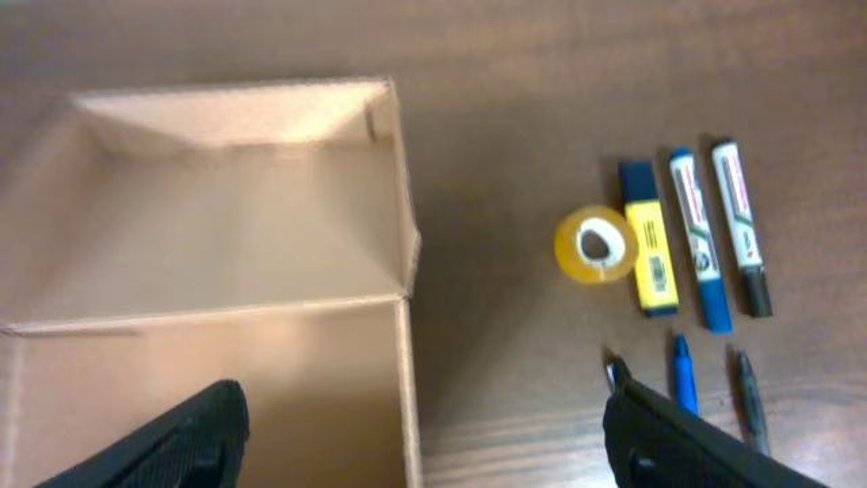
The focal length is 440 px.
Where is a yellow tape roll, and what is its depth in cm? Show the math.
Position in the image: (600, 221)
Edges: (554, 244), (637, 244)
Span in pixels = 637 - 554 = 83 px
Real span ≈ 5.9 cm
Distance = focal length * real span / span in pixels = 440 * 5.9 / 83 = 31.3 cm
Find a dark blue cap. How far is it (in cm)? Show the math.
Position in the image: (711, 290)
Edges: (709, 281), (721, 332)
Span in pixels = sqrt((721 - 709)^2 + (332 - 281)^2) = 52 px
Real span ≈ 3.8 cm
Distance = focal length * real span / span in pixels = 440 * 3.8 / 52 = 32.2 cm
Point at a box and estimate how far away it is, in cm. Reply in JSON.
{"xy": [209, 235], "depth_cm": 25.3}
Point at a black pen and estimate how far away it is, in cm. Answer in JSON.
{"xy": [753, 412], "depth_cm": 31.2}
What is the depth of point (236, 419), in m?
0.091
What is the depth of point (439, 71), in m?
0.358
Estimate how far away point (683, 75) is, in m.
0.366
